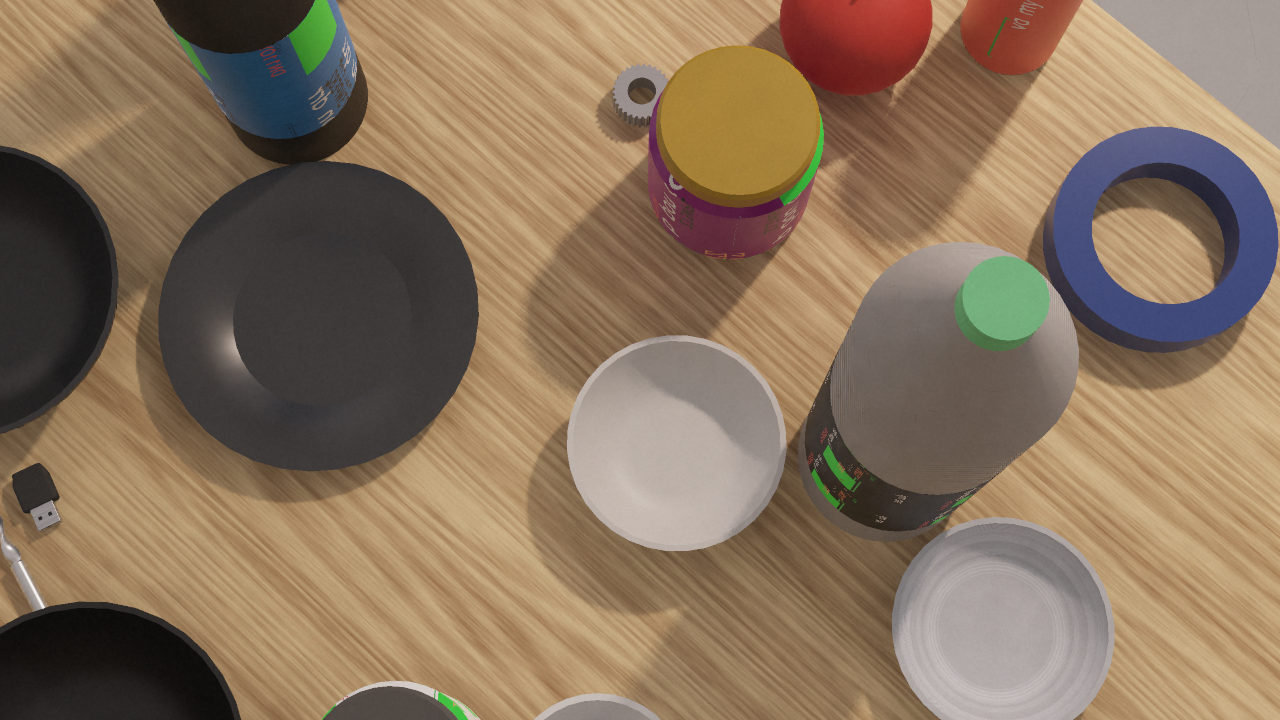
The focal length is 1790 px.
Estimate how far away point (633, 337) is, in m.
0.931
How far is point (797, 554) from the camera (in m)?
0.905
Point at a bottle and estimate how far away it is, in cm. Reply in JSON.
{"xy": [936, 389], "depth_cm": 65.5}
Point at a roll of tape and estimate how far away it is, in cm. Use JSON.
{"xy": [1197, 174], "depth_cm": 93.0}
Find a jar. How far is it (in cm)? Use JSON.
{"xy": [733, 152], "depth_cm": 85.2}
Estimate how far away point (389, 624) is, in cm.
89.7
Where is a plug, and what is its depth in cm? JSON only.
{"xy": [37, 495], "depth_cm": 90.3}
